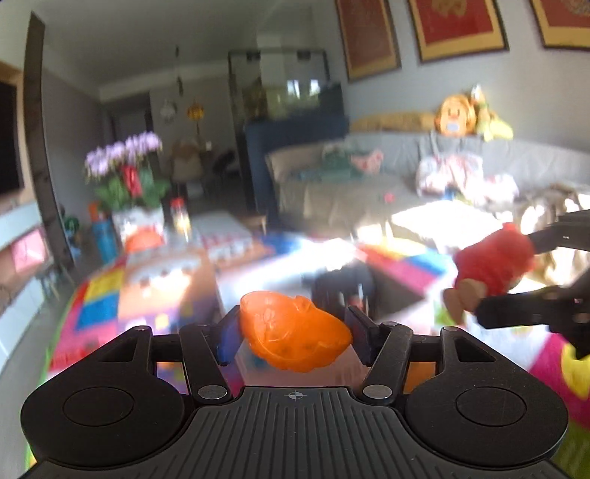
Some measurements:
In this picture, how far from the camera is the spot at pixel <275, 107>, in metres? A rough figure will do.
2.33 metres
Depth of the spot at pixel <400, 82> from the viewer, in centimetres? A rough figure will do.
171 centimetres
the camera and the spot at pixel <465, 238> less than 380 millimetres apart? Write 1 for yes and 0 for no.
0
